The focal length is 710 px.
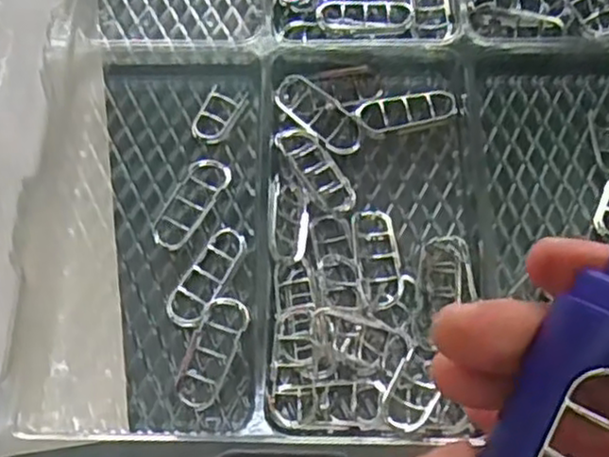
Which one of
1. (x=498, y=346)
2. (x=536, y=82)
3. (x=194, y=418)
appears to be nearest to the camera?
(x=498, y=346)

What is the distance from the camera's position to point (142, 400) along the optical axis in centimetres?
32.3

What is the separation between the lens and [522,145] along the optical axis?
375 millimetres

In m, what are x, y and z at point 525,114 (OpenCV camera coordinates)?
(0.118, -0.061, 0.382)

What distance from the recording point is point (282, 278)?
0.34 metres

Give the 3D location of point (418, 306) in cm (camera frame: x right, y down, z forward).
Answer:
(5.3, 3.6, 33.2)

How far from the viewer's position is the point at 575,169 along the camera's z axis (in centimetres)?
36.9

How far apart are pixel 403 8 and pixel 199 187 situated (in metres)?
0.15

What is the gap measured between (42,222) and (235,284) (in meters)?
0.10

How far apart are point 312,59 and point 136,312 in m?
0.17

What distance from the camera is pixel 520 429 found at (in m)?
0.18

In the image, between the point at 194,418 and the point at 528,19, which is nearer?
the point at 194,418

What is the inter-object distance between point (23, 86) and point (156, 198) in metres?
0.09

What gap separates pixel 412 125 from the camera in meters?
0.38

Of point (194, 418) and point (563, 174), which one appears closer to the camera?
point (194, 418)

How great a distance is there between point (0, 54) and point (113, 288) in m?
0.14

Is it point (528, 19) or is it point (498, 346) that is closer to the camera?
point (498, 346)

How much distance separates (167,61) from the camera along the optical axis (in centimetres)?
39.4

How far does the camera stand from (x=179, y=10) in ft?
1.35

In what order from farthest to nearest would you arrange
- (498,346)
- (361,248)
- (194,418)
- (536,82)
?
(536,82) > (361,248) > (194,418) > (498,346)

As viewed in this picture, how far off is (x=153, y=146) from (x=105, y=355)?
11.3 cm

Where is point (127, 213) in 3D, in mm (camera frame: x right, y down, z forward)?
(-91, -8, 360)

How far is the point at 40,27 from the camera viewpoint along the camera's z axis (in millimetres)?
374
